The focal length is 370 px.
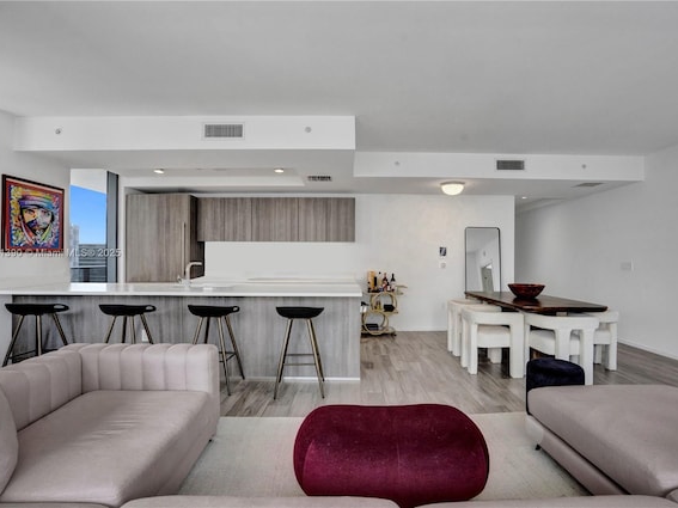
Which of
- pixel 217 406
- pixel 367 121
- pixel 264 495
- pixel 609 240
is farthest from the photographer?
pixel 609 240

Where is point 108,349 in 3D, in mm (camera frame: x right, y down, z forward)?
(-1409, 585, 2316)

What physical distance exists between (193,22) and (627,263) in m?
6.18

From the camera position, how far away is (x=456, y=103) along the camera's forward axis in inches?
132

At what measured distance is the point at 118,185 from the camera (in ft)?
20.4

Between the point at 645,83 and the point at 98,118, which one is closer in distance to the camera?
the point at 645,83

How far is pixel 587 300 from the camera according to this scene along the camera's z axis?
6237 mm

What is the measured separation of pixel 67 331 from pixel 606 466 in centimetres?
472

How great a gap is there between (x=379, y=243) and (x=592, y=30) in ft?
14.9

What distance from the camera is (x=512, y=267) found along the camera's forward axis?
6.59 metres

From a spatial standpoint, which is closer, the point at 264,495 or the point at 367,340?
the point at 264,495

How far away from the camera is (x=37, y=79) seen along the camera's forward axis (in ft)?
10.2

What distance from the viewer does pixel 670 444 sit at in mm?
1533

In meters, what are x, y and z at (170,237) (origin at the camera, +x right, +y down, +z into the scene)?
(-2.73, -0.27, 6.11)

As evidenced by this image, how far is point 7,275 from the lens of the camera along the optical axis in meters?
3.87

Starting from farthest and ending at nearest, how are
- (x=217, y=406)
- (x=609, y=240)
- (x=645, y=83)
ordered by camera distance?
(x=609, y=240) → (x=645, y=83) → (x=217, y=406)

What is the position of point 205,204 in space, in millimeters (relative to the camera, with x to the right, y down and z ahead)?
(-2311, -853, 6503)

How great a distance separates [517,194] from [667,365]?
10.4 feet

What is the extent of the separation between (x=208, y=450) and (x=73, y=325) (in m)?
2.61

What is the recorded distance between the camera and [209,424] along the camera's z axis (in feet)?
7.45

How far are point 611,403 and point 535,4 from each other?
7.30 ft

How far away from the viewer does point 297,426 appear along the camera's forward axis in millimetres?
2723
